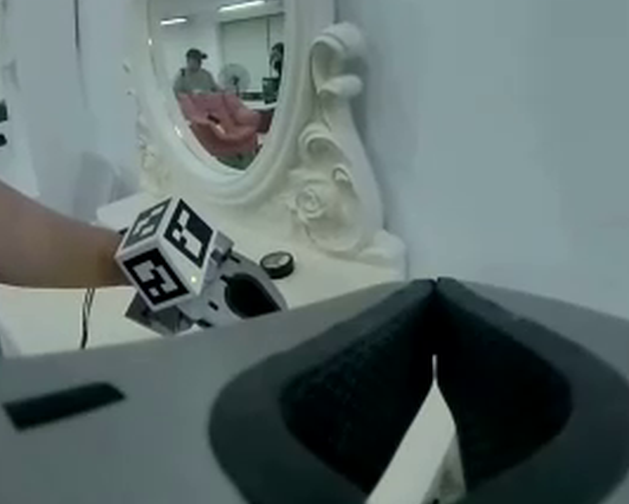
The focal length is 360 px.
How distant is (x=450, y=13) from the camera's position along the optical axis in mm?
321

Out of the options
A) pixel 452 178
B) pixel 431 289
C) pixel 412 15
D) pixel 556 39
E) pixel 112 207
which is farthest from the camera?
pixel 112 207

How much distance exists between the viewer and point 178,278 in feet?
1.144

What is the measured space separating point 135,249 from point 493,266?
15.94 inches

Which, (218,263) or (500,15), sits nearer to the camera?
(500,15)

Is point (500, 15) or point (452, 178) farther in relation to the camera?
point (452, 178)

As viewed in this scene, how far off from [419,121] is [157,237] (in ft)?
1.043

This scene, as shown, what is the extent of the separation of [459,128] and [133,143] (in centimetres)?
91.4

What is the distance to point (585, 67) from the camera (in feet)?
0.840

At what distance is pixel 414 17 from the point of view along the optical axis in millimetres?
352

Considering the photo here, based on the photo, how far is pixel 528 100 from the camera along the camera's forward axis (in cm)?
31.4

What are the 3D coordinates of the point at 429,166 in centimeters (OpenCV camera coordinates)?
(14.5, -10.5, 44.0)

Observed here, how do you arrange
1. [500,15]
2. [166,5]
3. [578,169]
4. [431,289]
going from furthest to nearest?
[166,5]
[578,169]
[500,15]
[431,289]

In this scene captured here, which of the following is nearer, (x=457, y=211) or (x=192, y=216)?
(x=192, y=216)

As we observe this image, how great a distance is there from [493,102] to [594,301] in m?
0.288

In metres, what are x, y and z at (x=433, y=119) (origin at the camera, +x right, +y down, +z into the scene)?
(0.143, -0.158, 0.403)

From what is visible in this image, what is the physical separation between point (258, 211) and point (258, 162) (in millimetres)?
96

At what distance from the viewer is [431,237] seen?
0.490 metres

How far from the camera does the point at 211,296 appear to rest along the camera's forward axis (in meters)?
0.406

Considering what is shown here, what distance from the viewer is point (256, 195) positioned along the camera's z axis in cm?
61.0

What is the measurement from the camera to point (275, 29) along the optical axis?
0.500 meters

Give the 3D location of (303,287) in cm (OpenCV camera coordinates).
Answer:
(-1.5, 4.9, 53.3)

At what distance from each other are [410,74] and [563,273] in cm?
32.3
